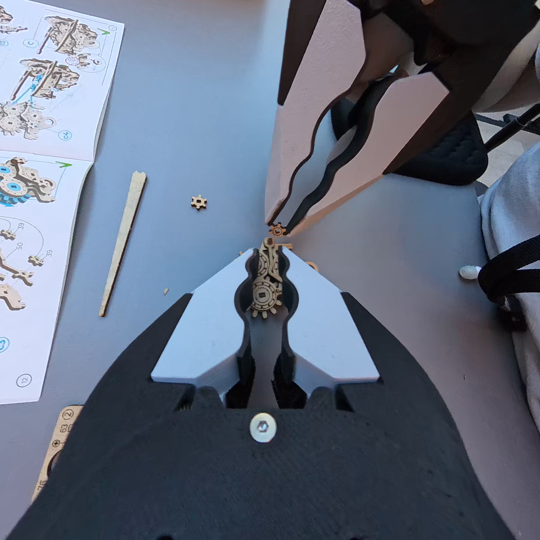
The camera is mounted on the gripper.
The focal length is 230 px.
Question: Tell which is farther away: the spot at pixel column 267, row 65 or the spot at pixel column 507, row 509. Return JSON.
Answer: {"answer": "spot at pixel column 267, row 65"}

Question: Tell me the distance between the spot at pixel column 338, row 62 and the spot at pixel column 271, row 401. (in cm) Round it. Return JSON.
Answer: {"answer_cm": 18}

Question: Report the depth difference of the spot at pixel column 114, row 49 with respect to the spot at pixel column 338, row 62. (in cm) Round it. Return JSON.
Answer: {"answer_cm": 10}

Question: Could you estimate how far the spot at pixel column 271, row 401 is from the camera? (in cm) Round it. Return JSON.
Answer: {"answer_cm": 14}

